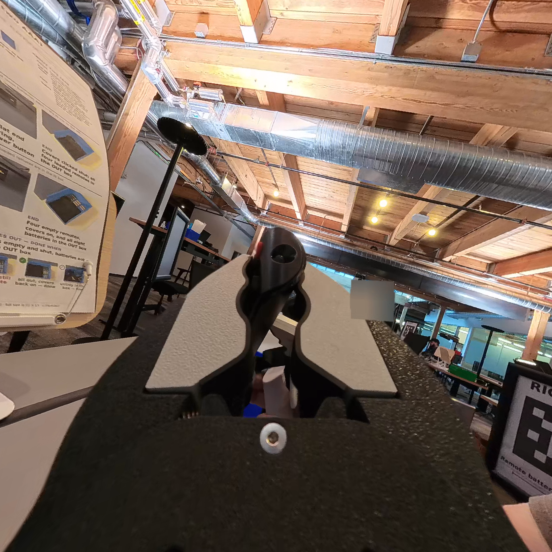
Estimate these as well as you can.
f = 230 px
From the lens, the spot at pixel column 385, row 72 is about 2.0 m away.
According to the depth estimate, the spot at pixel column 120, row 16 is 2.5 m from the camera.
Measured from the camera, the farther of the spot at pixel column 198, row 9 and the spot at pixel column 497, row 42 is the spot at pixel column 198, row 9.
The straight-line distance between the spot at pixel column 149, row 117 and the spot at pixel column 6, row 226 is 3.6 m.
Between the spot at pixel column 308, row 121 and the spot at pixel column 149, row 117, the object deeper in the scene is the spot at pixel column 149, row 117.
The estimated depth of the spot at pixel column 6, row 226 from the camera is 0.3 m.
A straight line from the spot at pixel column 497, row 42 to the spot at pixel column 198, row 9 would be 2.8 m long.
